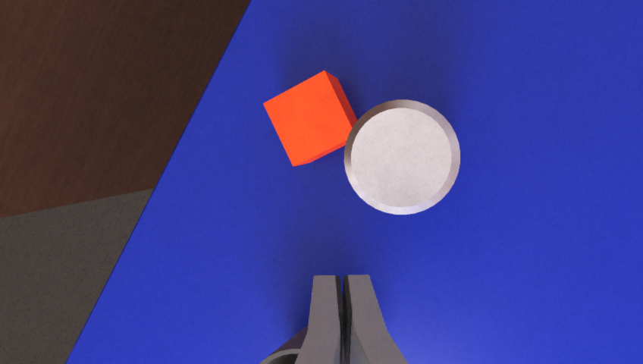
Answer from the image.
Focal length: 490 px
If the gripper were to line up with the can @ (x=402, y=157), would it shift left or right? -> right
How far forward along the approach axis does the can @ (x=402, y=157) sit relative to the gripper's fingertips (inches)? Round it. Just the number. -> 3
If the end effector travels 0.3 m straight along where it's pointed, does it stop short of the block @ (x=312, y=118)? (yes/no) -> No.
